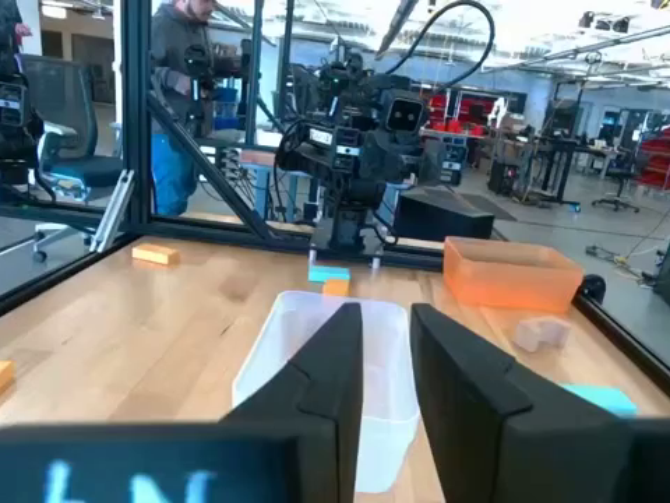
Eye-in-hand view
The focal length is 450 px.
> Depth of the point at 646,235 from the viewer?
420.0 centimeters
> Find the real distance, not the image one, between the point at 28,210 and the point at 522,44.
464.1 centimeters
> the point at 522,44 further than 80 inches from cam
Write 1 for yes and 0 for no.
1
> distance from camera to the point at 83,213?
78.8 centimeters
